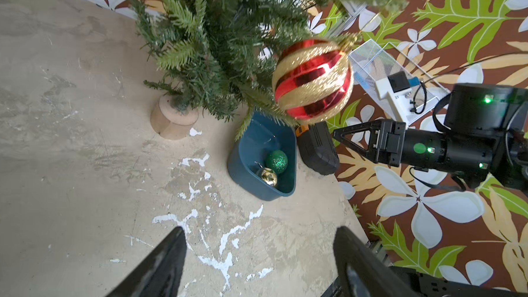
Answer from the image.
Report the distance the green bauble at 276,160 lies ahead of the fingertips along the gripper's heading. (Unit: millimetres) Digits only.
Answer: 342
Is the green bauble at 276,160 positioned to the left or right of the gripper in this frame?
Answer: right
